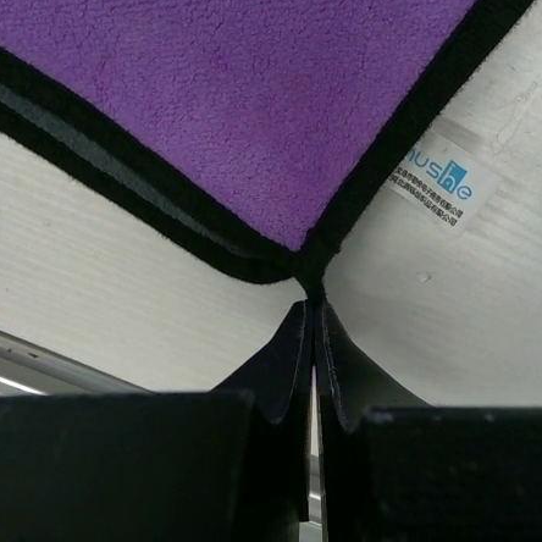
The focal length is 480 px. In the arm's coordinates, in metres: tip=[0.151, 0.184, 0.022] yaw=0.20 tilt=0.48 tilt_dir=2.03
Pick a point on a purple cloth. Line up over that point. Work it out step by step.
Purple cloth: pixel (258, 71)
Going straight down, the gripper lands at: (318, 297)
Error right in the image ≈ -0.016 m
Error up in the image ≈ 0.071 m
Image right, in the arm's axes = (cos(yaw), sin(yaw)) = (cos(0.20), sin(0.20)) = (0.980, 0.199)
Image up, in the arm's axes = (-sin(yaw), cos(yaw)) = (-0.199, 0.980)
Move = error right · image right + error up · image up = -0.016 · (0.980, 0.199) + 0.071 · (-0.199, 0.980) = (-0.030, 0.066) m
Target = tip + move = (0.151, 0.184) + (-0.030, 0.066) = (0.121, 0.250) m
Length of the move = √((-0.030)² + 0.066²) = 0.072 m
Lined up already (within 0.02 m)? 0.072 ≥ 0.02, so no
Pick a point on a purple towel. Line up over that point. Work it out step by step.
Purple towel: pixel (239, 97)
Going straight down, the gripper lands at: (318, 297)
Error right in the image ≈ -0.022 m
Error up in the image ≈ 0.064 m
Image right, in the arm's axes = (cos(yaw), sin(yaw)) = (cos(0.20), sin(0.20)) = (0.980, 0.199)
Image up, in the arm's axes = (-sin(yaw), cos(yaw)) = (-0.199, 0.980)
Move = error right · image right + error up · image up = -0.022 · (0.980, 0.199) + 0.064 · (-0.199, 0.980) = (-0.034, 0.058) m
Target = tip + move = (0.151, 0.184) + (-0.034, 0.058) = (0.117, 0.242) m
Length of the move = √((-0.034)² + 0.058²) = 0.067 m
Lined up already (within 0.02 m)? 0.067 ≥ 0.02, so no
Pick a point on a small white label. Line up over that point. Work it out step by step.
Small white label: pixel (440, 178)
Going straight down, the gripper lands at: (318, 297)
Error right in the image ≈ 0.036 m
Error up in the image ≈ 0.041 m
Image right, in the arm's axes = (cos(yaw), sin(yaw)) = (cos(0.20), sin(0.20)) = (0.980, 0.199)
Image up, in the arm's axes = (-sin(yaw), cos(yaw)) = (-0.199, 0.980)
Move = error right · image right + error up · image up = 0.036 · (0.980, 0.199) + 0.041 · (-0.199, 0.980) = (0.027, 0.047) m
Target = tip + move = (0.151, 0.184) + (0.027, 0.047) = (0.178, 0.231) m
Length of the move = √(0.027² + 0.047²) = 0.054 m
Lined up already (within 0.02 m)? 0.054 ≥ 0.02, so no
